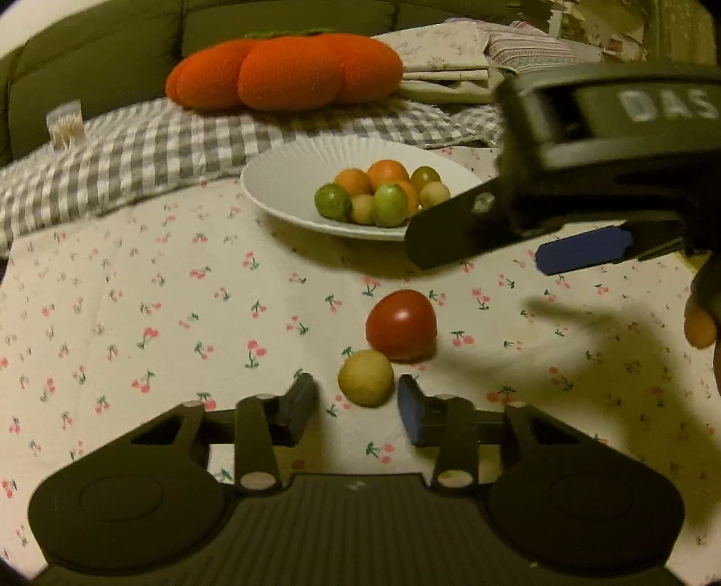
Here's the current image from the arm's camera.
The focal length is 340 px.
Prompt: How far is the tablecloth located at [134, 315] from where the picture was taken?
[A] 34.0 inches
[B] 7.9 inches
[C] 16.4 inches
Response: B

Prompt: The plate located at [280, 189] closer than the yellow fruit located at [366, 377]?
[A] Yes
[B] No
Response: B

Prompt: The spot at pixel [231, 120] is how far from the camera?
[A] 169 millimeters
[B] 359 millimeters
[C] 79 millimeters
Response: B

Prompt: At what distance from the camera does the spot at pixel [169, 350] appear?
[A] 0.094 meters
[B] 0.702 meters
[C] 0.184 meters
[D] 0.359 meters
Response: C

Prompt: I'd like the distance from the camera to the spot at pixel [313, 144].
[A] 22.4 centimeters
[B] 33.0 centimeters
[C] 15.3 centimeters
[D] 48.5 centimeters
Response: B

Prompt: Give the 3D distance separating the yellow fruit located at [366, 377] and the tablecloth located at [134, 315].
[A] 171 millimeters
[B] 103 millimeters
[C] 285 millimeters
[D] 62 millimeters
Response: A

